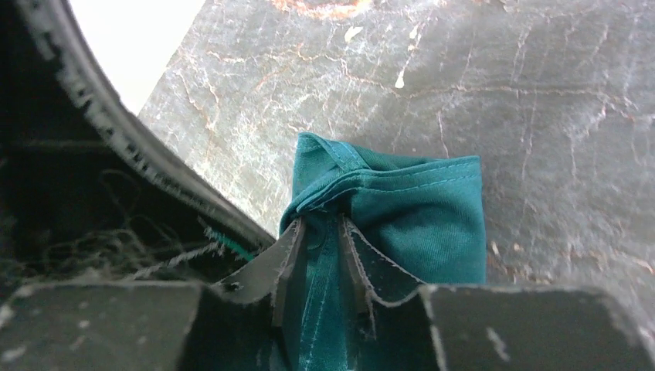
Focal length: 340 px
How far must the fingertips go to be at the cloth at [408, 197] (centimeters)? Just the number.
4.3
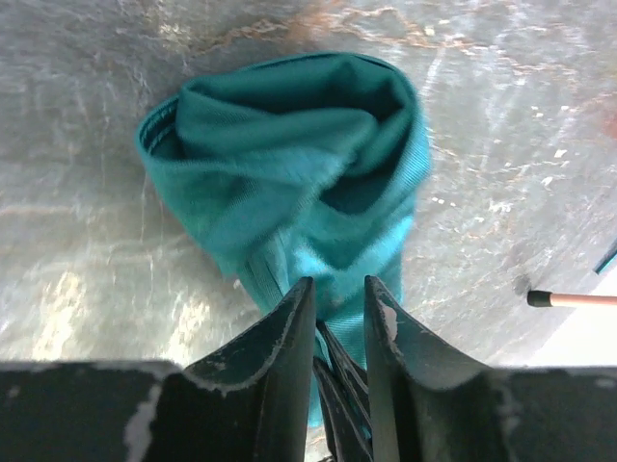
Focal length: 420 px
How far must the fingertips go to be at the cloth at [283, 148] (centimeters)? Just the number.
5.4
